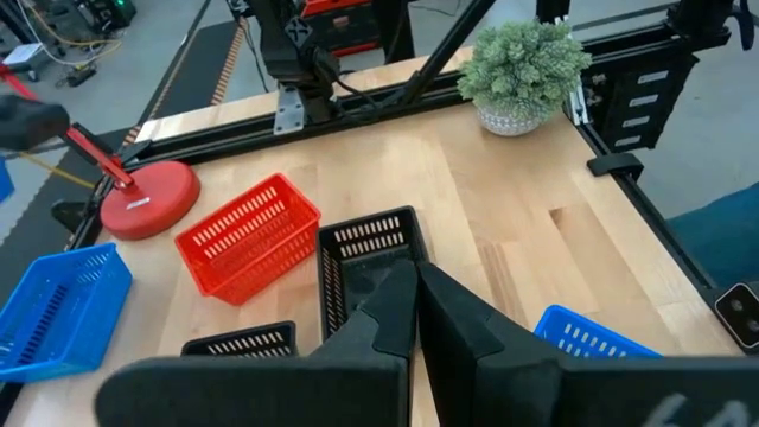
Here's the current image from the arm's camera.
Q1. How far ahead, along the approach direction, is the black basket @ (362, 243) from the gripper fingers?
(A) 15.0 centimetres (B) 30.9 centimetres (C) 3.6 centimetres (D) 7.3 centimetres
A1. B

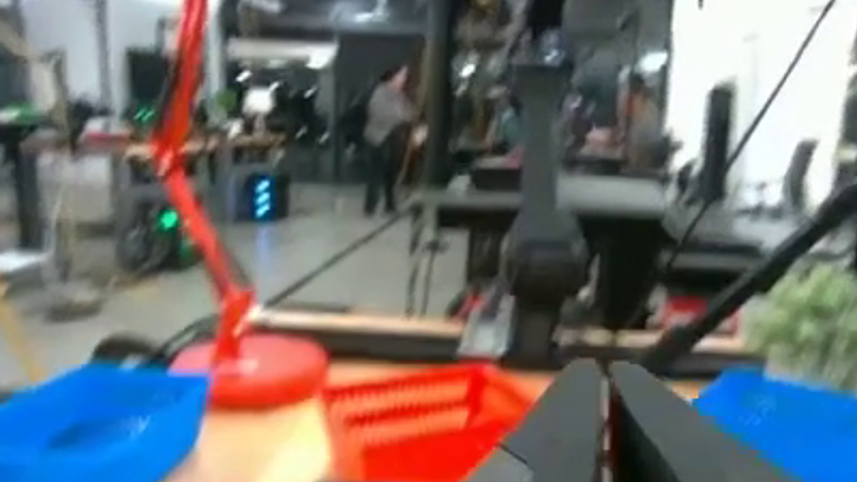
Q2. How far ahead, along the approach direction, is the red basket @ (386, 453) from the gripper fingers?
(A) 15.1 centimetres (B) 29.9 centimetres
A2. B

